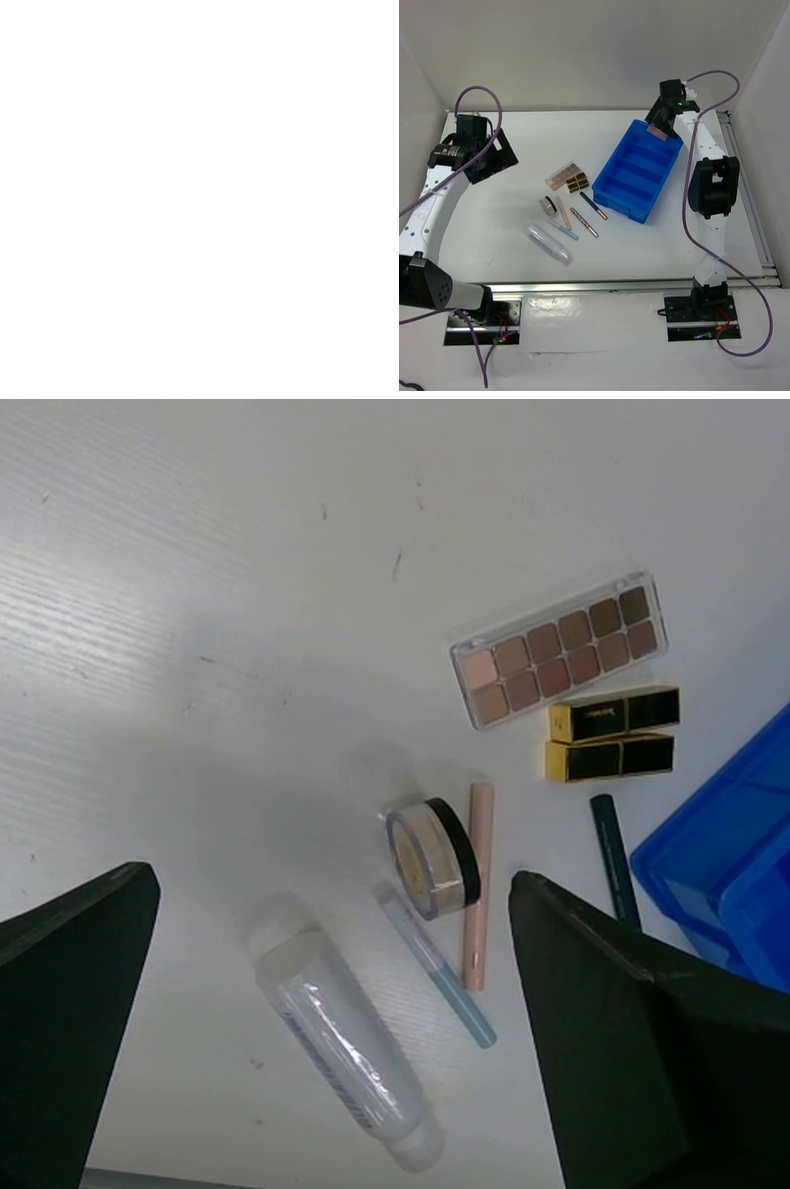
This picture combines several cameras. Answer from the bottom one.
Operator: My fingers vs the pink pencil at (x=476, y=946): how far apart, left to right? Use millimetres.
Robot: right 80 millimetres
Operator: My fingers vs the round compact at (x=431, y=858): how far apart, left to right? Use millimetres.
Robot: right 43 millimetres
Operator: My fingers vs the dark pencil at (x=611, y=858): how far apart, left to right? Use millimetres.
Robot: right 166 millimetres
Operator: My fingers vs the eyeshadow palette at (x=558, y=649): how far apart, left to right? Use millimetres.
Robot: right 121 millimetres
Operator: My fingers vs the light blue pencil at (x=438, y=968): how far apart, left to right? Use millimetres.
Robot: right 56 millimetres
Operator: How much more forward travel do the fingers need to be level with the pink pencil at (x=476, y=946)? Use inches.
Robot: 4.3 inches
